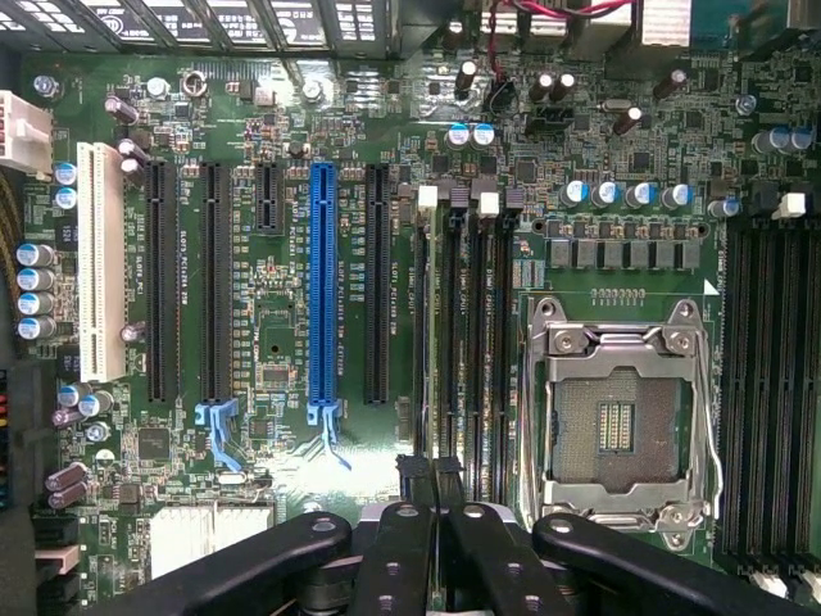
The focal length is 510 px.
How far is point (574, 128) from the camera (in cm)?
19.8
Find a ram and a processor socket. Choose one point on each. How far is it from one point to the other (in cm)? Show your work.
Ram: pixel (431, 333), depth ≈ 19.5 cm
Processor socket: pixel (617, 417), depth ≈ 20.0 cm
Offset in the image plane ≈ 8.2 cm
Depth offset = 20.0 - 19.5 = 0.5 cm
Straight-line distance = √(offset in the image plane² + depth offset²) = √(8.2² + 0.5²) = 8.2 cm
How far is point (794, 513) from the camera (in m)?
0.206
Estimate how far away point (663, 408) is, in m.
0.201
